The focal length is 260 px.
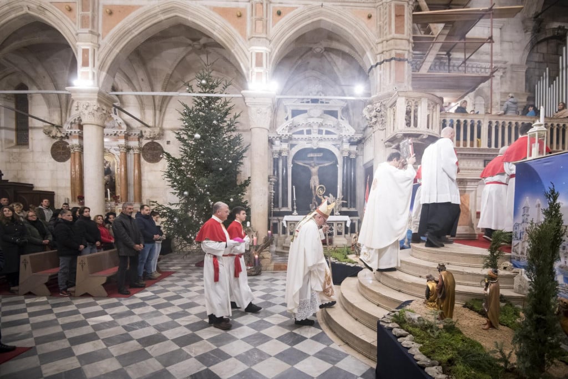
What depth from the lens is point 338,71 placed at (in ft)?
36.4

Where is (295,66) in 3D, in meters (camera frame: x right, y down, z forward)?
(0.48, -5.21, 11.08)

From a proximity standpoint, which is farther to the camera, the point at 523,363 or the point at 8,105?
the point at 8,105

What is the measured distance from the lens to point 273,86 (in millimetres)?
7602

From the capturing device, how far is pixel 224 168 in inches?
307

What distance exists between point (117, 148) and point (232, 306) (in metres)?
10.0

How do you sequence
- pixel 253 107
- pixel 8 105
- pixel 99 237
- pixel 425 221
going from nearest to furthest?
pixel 425 221 → pixel 99 237 → pixel 253 107 → pixel 8 105

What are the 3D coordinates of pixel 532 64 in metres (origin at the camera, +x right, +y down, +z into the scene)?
(9.87, -4.95, 10.38)

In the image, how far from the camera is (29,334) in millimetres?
3488

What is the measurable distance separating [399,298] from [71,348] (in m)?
4.03

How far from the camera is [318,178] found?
1112 cm

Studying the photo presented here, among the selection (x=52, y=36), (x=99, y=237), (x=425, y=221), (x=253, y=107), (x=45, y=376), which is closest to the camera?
(x=45, y=376)

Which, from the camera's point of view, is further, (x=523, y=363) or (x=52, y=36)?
(x=52, y=36)

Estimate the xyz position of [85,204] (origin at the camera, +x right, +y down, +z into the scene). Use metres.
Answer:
(-5.57, 0.41, 7.33)

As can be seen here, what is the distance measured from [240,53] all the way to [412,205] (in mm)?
6242

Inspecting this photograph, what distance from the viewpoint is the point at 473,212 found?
570 cm

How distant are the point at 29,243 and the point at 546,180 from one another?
27.6ft

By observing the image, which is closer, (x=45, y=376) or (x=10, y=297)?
(x=45, y=376)

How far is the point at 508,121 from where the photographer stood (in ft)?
22.6

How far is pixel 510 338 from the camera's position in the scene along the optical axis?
92.7 inches

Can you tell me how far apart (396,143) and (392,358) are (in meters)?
5.68

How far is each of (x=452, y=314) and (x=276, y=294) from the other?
3.20m

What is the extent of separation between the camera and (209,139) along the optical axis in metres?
7.61
